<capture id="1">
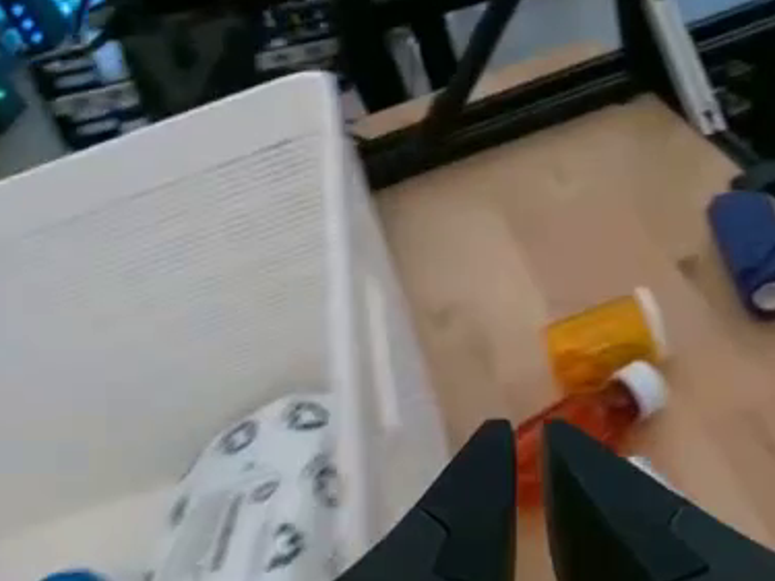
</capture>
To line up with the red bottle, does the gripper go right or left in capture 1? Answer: right
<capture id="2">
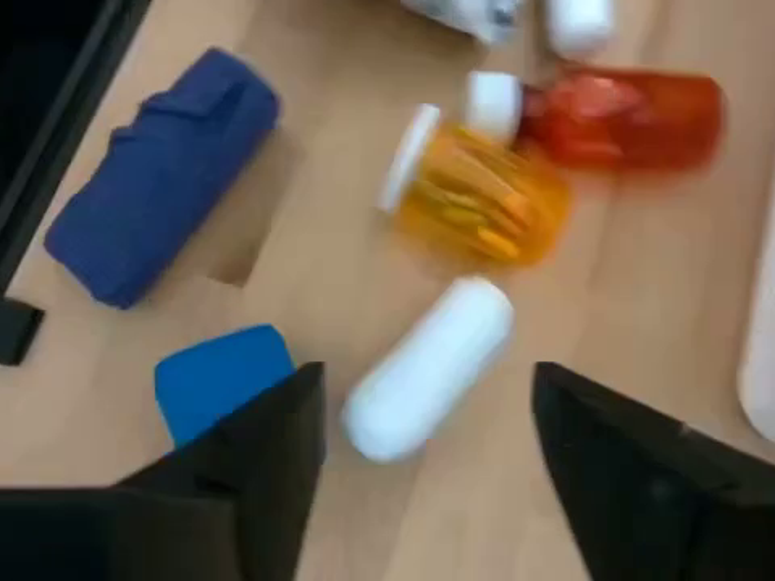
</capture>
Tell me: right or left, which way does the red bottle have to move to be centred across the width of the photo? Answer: left
